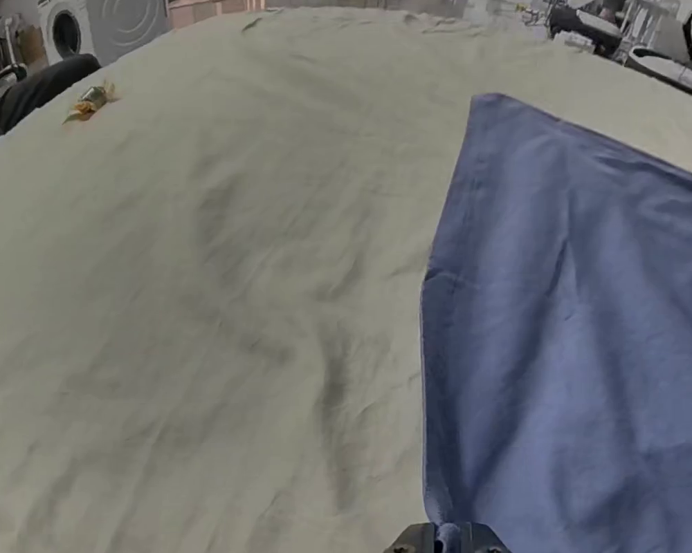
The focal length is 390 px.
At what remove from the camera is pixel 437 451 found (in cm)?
14.7

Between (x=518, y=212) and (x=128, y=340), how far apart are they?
0.856 ft

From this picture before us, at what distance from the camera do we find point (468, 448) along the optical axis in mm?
147

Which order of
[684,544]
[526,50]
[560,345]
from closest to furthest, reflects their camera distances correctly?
[684,544] < [560,345] < [526,50]

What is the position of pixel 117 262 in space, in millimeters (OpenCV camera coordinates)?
(-158, -16, 250)

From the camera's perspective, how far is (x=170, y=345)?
0.654 ft

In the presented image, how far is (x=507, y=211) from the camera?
261mm

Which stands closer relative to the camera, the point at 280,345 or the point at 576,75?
the point at 280,345

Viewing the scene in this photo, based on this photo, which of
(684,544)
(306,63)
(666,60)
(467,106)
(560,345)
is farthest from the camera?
(666,60)

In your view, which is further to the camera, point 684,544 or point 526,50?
point 526,50

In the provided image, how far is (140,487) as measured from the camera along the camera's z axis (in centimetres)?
14.8

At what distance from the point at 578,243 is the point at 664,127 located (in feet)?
1.443

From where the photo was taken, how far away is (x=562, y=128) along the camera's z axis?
36.8 cm

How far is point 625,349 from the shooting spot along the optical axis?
6.91 inches

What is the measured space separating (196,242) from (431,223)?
0.154 meters

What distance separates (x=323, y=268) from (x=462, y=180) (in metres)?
0.136

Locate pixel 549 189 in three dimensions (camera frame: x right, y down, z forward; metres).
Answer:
(0.157, -0.076, 0.283)

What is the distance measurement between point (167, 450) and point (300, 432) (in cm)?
6.4

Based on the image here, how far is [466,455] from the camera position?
145mm

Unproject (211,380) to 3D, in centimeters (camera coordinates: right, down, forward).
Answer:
(-6.7, 4.7, 18.4)

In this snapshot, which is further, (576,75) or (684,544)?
(576,75)

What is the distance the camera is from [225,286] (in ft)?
0.740

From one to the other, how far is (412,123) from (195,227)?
0.724ft
